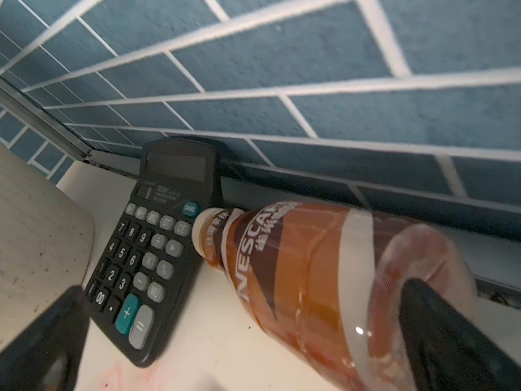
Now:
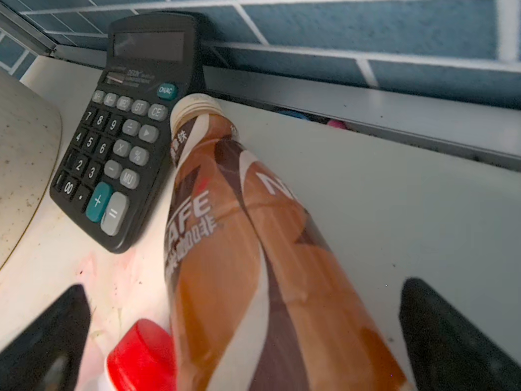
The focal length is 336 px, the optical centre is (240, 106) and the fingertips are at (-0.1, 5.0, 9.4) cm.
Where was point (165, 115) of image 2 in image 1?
[188, 230]
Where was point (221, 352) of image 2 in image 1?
out of view
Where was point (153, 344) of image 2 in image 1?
out of view
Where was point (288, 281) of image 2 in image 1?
out of view
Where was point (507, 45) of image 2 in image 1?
[455, 186]
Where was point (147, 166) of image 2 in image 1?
[172, 280]
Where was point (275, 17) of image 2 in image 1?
[278, 149]
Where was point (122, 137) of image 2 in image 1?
[150, 251]
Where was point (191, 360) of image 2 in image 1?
out of view
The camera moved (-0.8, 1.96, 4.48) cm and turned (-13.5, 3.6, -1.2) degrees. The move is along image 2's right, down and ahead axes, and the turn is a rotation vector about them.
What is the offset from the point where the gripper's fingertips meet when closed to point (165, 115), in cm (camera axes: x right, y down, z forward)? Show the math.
Same point in image 1: (188, 230)
Lens distortion: small, but non-square pixels can throw off triangulation
Depth by eye ≈ 21.3 cm
Right of the camera = (x - centre x) × depth / focal length = (165 - 240) × 21.3 / 336 = -4.8 cm
Down from the camera = (y - centre y) × depth / focal length = (115 - 106) × 21.3 / 336 = 0.6 cm
From the fingertips = (right, down, depth) - fingertips = (-4.8, 0.6, 21.3) - (-0.1, 5.0, 9.4) = (-4.7, -4.4, 11.9) cm
Between the fingers? no
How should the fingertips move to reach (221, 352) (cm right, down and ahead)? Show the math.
Same point in image 1: out of view, so can't triangulate
Depth by eye ≈ 8.1 cm
Right of the camera ≈ -0.5 cm
Down from the camera ≈ 5.5 cm
From the fingertips = (right, down, depth) - fingertips = (-0.5, 5.5, 8.1) - (-0.1, 5.0, 9.4) = (-0.4, 0.5, -1.3) cm
Between the fingers? yes
